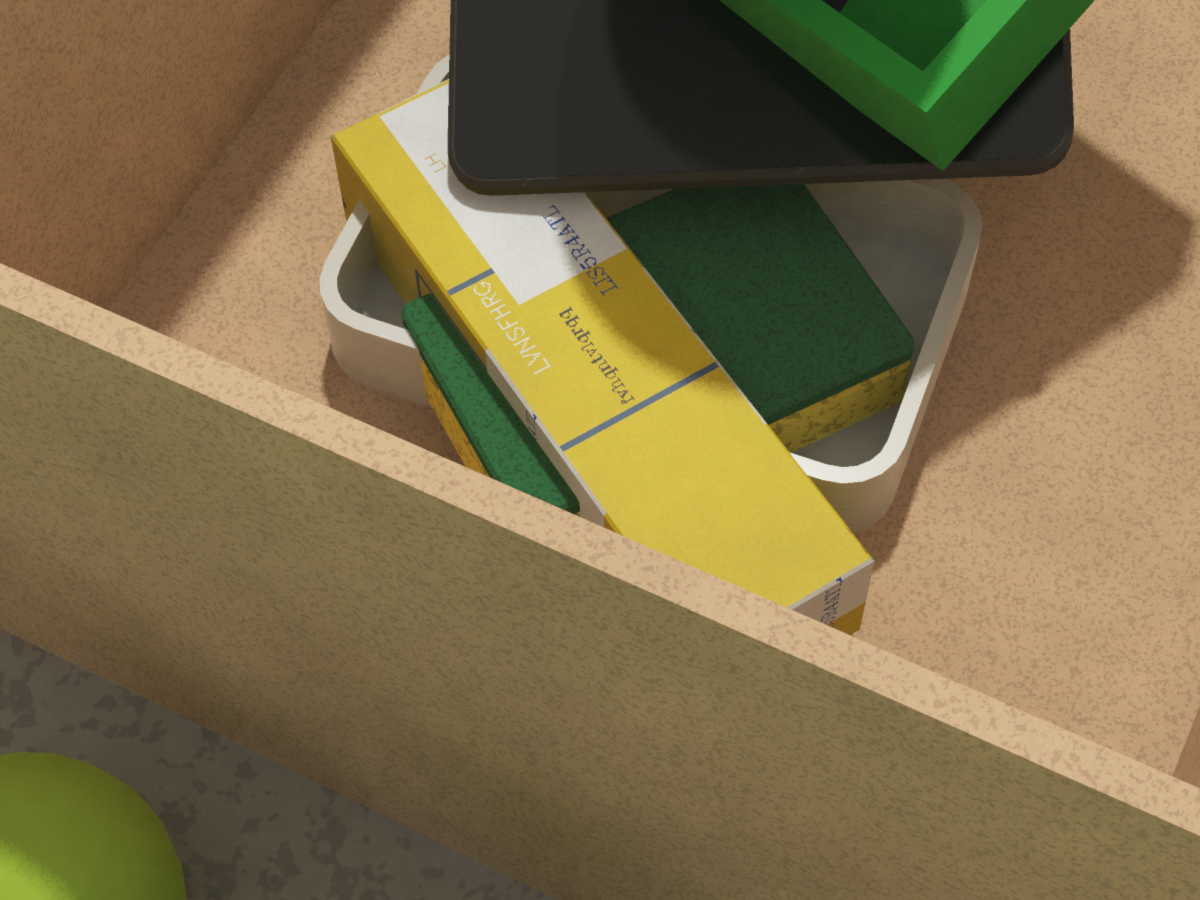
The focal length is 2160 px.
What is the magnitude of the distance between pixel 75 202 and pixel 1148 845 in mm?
312

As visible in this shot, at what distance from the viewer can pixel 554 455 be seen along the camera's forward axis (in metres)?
0.49

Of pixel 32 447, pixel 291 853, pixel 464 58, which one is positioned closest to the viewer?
pixel 32 447

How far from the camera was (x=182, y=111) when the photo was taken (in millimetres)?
550

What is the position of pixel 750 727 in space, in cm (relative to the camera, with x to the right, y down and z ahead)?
(2.4, 4.5, 35.0)

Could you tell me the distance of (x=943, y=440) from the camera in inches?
20.99

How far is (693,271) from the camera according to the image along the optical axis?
52.4 cm

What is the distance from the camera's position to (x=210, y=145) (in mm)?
572

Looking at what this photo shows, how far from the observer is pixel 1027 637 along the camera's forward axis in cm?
50.6

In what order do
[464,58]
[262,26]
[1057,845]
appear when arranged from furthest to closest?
[262,26], [464,58], [1057,845]

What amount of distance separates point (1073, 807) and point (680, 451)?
0.18 metres

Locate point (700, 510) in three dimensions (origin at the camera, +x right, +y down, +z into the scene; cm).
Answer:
(2.2, 1.3, 47.9)

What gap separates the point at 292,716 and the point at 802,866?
0.13 m

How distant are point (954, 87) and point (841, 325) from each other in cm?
6.9

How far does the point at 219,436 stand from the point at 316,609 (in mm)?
56

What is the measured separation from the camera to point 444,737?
426mm

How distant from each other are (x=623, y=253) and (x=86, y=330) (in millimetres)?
188

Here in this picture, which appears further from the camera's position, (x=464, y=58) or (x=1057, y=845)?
(x=464, y=58)

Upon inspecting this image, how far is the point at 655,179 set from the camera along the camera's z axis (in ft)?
1.68

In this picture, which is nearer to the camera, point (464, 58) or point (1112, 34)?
point (464, 58)

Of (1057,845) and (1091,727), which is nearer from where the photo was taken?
(1057,845)

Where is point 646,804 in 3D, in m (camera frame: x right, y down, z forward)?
(0.009, 0.066, 0.402)

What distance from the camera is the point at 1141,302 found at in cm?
55.3
